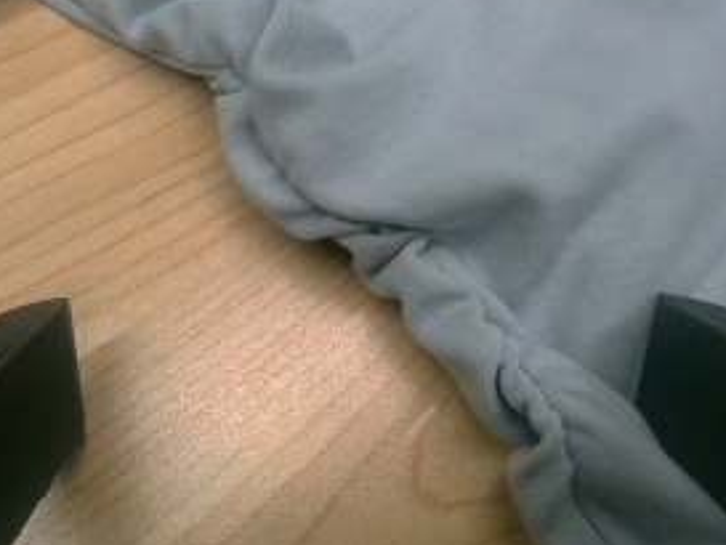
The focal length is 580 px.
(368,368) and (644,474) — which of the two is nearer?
(644,474)

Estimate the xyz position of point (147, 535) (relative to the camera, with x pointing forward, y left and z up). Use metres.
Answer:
(0.088, 0.035, -0.042)

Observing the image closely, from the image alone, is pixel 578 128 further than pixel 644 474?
Yes

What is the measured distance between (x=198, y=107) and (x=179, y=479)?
7.6 centimetres

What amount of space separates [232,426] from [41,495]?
33 mm

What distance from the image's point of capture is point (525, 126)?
0.334 ft

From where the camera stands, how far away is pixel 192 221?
0.111 m

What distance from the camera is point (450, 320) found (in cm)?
9.0

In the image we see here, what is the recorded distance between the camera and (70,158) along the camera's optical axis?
4.45 inches

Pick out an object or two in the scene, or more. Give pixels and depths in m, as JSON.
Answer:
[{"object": "bunched hem", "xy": [474, 325], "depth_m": 0.089}]

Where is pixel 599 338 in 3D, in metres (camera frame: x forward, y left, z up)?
(0.094, -0.036, -0.010)

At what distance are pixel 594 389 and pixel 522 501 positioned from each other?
0.064ft

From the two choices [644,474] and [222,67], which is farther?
[222,67]

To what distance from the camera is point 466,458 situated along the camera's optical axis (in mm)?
99

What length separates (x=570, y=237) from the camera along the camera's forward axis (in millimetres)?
98

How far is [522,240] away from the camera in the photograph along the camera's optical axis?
97 mm

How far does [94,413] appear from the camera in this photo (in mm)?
95

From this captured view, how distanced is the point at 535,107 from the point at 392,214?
35 millimetres
